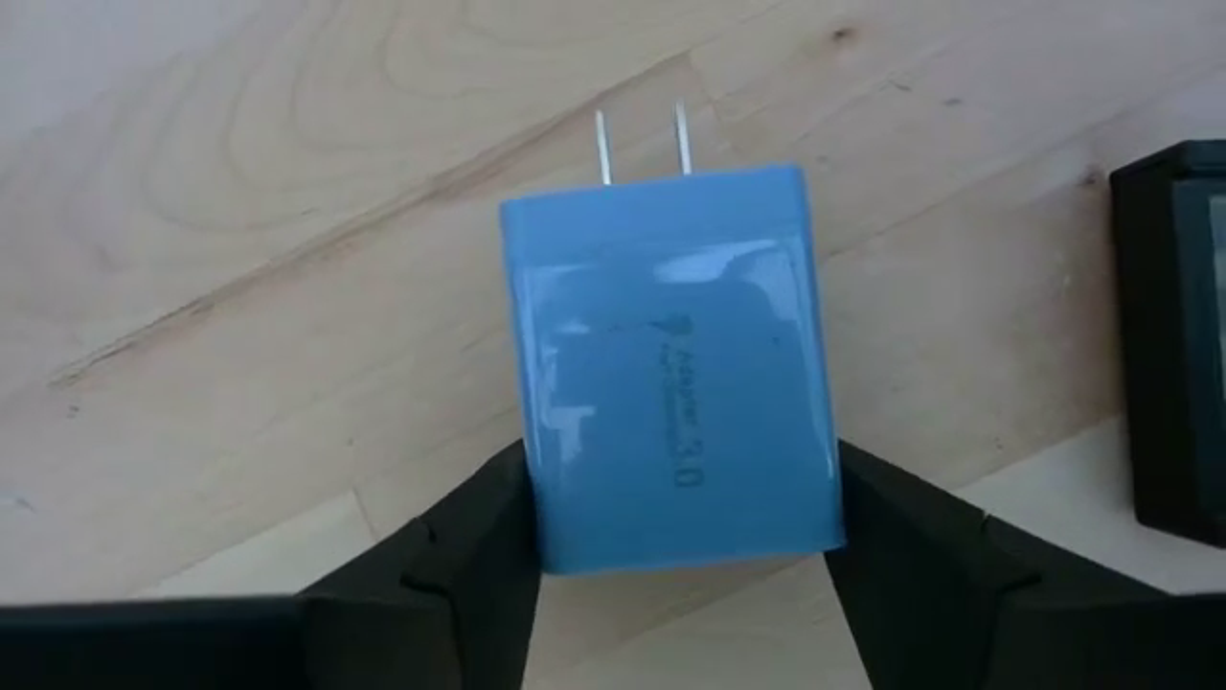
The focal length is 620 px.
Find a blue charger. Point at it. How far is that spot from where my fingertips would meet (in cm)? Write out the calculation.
Where the fingertips would meet: pixel (675, 459), depth ≈ 11.0 cm
Blue charger: pixel (669, 365), depth ≈ 8.7 cm
Ahead = object depth - fingertip depth = 8.7 - 11.0 = -2.3 cm
Right of the fingertips ≈ -0.3 cm
Down from the fingertips ≈ -1.7 cm
Straight-line distance = sqrt(ahead^2 + right^2 + down^2) = sqrt((-2.3)^2 + (-0.3)^2 + (-1.7)^2) = 2.9 cm
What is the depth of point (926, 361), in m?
0.112
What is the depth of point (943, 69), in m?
0.113
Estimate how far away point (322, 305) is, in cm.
12.2
